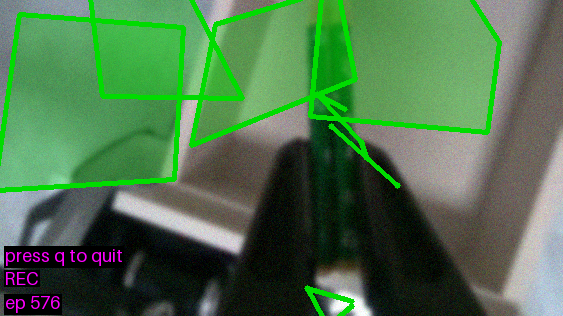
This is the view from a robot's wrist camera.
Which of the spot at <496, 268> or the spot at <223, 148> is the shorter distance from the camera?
The spot at <496, 268>
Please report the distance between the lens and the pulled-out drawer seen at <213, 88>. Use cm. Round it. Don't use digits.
Forty-four centimetres
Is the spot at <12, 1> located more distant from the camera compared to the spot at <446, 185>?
Yep
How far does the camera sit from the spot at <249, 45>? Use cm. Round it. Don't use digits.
Fifty centimetres
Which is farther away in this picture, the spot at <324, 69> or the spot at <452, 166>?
The spot at <452, 166>
